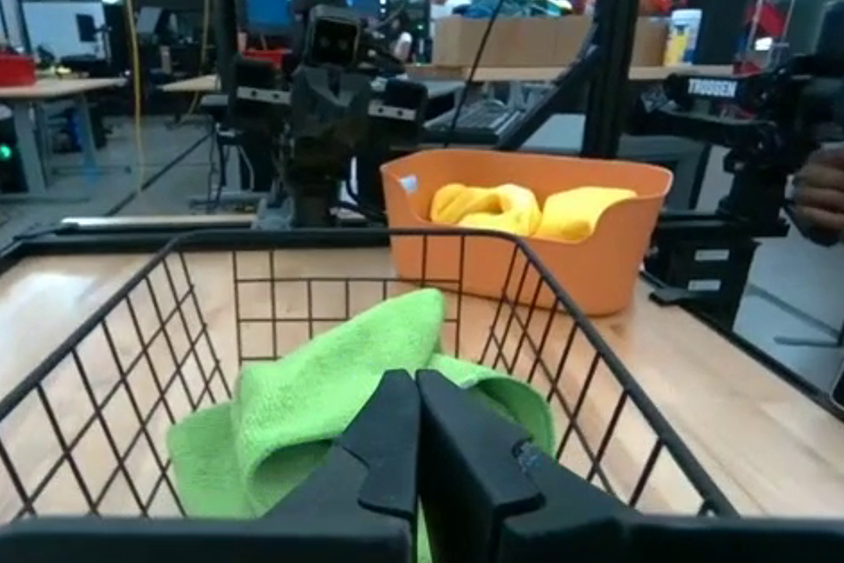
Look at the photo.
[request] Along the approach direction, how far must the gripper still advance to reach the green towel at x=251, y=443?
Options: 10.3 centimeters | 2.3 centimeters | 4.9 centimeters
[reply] 10.3 centimeters
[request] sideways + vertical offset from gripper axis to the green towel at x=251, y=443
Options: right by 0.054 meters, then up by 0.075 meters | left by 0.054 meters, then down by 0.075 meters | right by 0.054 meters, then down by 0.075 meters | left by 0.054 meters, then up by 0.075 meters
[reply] left by 0.054 meters, then down by 0.075 meters
